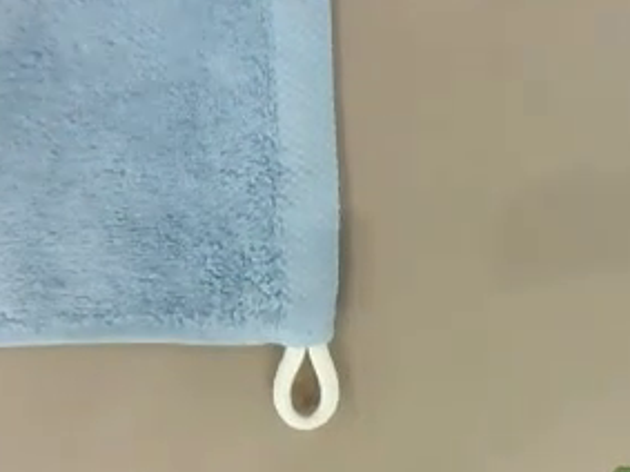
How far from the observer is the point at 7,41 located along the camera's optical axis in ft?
0.76

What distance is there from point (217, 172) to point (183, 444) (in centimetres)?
9.6

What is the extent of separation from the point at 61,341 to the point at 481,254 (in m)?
0.14

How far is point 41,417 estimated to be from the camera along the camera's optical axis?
0.882 ft

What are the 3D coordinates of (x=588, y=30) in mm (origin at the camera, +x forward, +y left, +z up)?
(228, -81, 63)

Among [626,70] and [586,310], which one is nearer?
[626,70]

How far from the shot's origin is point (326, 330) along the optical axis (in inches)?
10.12

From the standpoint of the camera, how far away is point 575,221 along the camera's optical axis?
0.806 feet

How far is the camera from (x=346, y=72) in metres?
0.23

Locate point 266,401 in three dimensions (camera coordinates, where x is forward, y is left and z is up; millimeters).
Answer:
(265, 17, -55)

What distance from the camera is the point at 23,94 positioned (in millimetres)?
237

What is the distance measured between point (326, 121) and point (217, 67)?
1.42 inches

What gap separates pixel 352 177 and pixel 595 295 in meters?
0.09

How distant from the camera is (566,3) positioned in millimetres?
226

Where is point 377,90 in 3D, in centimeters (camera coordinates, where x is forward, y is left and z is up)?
(23.5, -1.8, 4.3)

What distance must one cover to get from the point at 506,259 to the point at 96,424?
5.87 inches

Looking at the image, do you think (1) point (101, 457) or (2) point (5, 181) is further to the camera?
(1) point (101, 457)

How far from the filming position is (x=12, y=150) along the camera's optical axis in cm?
24.2

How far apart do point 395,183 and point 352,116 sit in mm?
24

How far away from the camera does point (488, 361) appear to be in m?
0.26

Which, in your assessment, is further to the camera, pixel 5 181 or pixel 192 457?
pixel 192 457
